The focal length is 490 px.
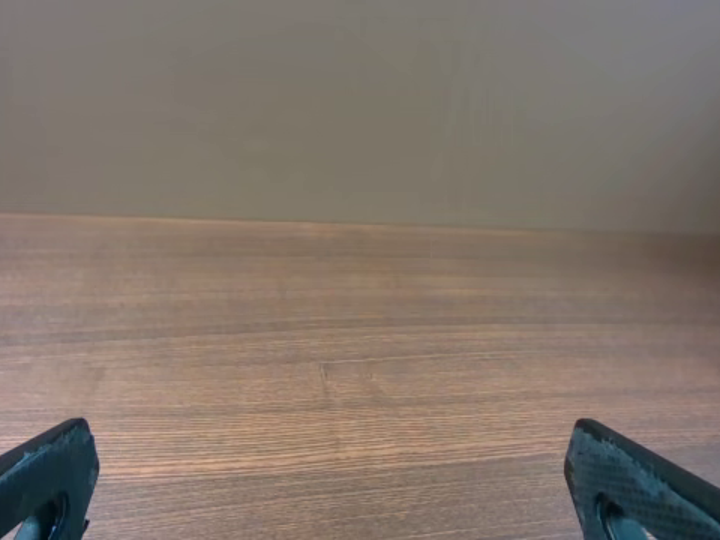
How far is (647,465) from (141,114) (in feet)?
1.848

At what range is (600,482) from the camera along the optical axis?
0.282 ft

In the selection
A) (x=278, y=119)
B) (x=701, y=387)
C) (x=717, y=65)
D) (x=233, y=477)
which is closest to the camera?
(x=233, y=477)

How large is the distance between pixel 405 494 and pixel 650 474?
0.796 feet

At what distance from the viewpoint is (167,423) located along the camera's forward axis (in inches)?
12.20

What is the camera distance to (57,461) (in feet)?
0.262

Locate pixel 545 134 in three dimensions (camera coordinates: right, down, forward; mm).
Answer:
(238, -175, 639)

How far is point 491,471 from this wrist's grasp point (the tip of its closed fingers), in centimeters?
25.9

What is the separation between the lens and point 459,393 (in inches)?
14.93

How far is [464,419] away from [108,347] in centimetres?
27.4

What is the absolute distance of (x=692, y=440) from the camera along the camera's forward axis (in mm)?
371

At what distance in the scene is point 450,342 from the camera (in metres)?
0.436

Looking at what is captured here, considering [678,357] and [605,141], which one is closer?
[678,357]

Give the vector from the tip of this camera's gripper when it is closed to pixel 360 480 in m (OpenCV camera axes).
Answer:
(0.006, 0.094, 0.201)

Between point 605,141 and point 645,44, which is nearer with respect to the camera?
point 645,44

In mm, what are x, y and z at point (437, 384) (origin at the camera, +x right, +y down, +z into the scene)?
(60, 90, 384)

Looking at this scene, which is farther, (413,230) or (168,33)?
(413,230)

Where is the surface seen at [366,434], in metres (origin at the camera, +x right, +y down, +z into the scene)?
(0.004, 0.111, 0.329)

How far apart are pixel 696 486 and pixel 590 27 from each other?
64.0 cm

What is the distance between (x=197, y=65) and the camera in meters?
0.507

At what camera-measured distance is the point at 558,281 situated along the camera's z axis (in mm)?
577

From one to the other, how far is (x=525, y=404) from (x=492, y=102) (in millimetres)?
380

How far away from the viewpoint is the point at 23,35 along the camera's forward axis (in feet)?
1.506

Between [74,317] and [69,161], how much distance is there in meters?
0.229

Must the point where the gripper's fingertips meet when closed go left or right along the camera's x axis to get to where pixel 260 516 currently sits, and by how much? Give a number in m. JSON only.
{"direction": "left", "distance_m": 0.050}

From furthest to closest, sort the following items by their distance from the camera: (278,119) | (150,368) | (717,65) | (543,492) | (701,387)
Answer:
(717,65)
(278,119)
(701,387)
(150,368)
(543,492)

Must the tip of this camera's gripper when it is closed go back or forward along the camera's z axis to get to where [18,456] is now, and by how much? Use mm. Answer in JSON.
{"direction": "back", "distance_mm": 22}
